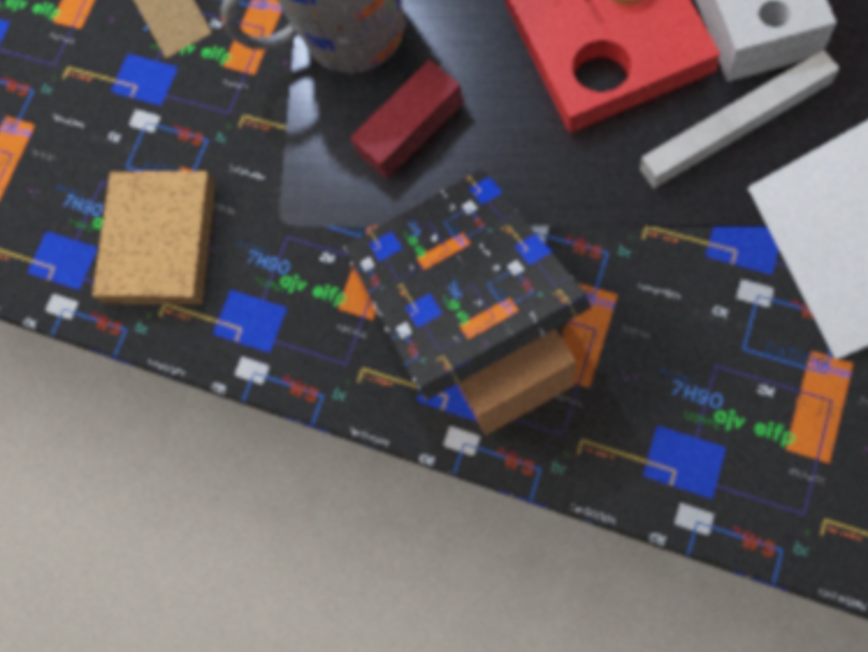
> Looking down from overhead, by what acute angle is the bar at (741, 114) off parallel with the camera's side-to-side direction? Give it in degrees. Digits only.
30
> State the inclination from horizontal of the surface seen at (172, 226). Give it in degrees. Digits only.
0
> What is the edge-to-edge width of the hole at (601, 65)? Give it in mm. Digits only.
42
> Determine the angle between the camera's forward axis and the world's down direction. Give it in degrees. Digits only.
16
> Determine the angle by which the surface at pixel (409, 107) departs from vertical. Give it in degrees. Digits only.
90
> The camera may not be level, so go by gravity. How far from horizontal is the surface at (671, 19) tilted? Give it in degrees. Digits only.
0
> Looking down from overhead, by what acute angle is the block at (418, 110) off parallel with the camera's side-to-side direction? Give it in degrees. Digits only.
46
